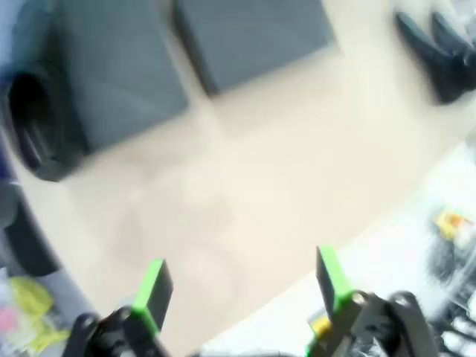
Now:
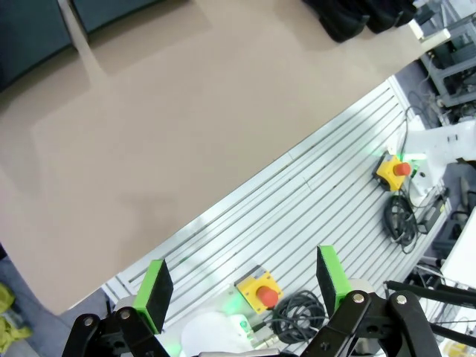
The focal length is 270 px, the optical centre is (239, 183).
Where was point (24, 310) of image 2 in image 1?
[63, 311]
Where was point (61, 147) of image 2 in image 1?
[173, 219]
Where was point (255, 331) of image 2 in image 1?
out of view
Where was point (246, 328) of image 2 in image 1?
out of view
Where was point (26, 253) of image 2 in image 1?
hidden
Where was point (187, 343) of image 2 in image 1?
out of view
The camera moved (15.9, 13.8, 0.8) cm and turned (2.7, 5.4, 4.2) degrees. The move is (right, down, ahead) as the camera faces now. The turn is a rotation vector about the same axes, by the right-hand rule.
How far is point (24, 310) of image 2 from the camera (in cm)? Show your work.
Same point in image 1: (63, 311)
Lens distortion: too large to triangulate
Estimated depth ≈ 103.9 cm
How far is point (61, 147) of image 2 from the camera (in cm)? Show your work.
Same point in image 1: (173, 219)
Lens distortion: too large to triangulate
Estimated depth ≈ 37.0 cm
